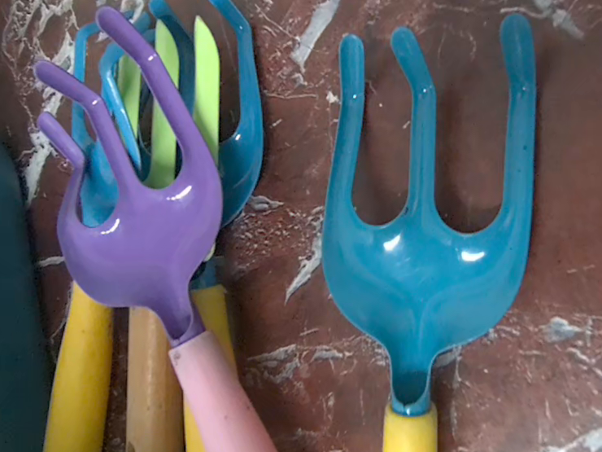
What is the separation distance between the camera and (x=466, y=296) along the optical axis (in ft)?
0.552

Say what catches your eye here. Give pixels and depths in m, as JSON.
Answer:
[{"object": "purple rake", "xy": [141, 227], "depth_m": 0.227}, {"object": "blue fork", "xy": [424, 278], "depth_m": 0.175}]

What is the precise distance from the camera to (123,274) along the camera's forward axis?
0.758 feet

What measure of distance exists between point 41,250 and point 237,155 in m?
0.168

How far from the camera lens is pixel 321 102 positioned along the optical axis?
0.215 m

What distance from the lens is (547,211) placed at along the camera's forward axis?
0.162 metres

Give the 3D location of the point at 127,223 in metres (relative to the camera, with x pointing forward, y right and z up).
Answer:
(0.229, -0.063, 0.002)

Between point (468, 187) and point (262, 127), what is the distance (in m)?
0.090

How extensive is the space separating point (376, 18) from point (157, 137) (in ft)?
0.329

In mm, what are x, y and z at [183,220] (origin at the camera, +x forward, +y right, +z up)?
(223, -42, 3)

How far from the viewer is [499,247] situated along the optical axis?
162 mm

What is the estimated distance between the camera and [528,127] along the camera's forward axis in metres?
0.159

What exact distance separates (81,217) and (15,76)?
0.157 metres

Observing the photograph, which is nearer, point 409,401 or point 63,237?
point 409,401

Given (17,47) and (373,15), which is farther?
(17,47)

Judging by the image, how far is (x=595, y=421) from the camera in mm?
157

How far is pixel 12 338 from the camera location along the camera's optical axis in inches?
12.92

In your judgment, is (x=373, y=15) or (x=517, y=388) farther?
(x=373, y=15)
